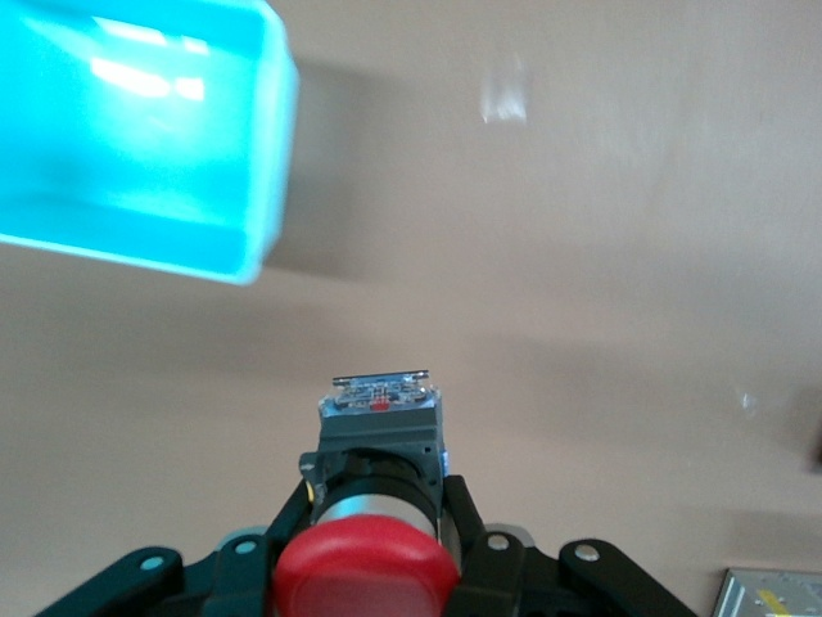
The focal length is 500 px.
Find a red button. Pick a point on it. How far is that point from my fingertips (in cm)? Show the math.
Where the fingertips would meet: pixel (383, 502), depth ≈ 16.4 cm
Red button: pixel (355, 566), depth ≈ 9.7 cm
Forward = object depth - fingertip depth = 9.7 - 16.4 = -6.7 cm
Right of the fingertips ≈ -0.1 cm
Down from the fingertips ≈ -1.3 cm
Straight-line distance = √(forward² + right² + down²) = √((-6.7)² + (-0.1)² + (-1.3)²) = 6.8 cm
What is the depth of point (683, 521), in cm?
34.3
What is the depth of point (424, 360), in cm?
30.0
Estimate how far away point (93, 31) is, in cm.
24.0
